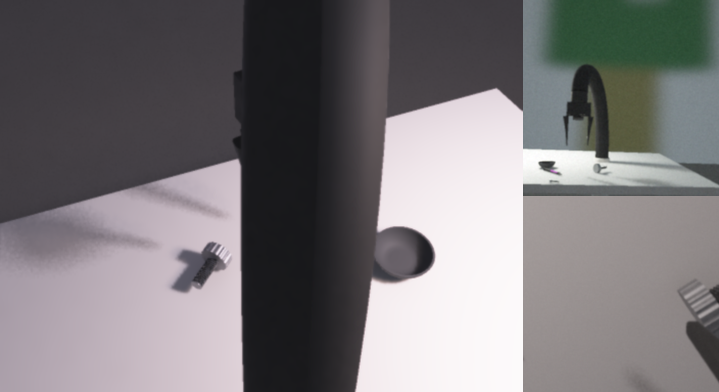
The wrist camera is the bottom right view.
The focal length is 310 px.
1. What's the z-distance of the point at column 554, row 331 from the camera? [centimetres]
roughly 23.9 cm
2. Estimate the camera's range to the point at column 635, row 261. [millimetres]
roughly 228 mm
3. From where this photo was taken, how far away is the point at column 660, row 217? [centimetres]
roughly 21.9 cm
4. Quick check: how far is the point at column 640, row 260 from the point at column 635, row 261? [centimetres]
roughly 0.3 cm
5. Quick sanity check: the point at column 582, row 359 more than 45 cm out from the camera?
no
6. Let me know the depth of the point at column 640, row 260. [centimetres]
roughly 22.8 cm
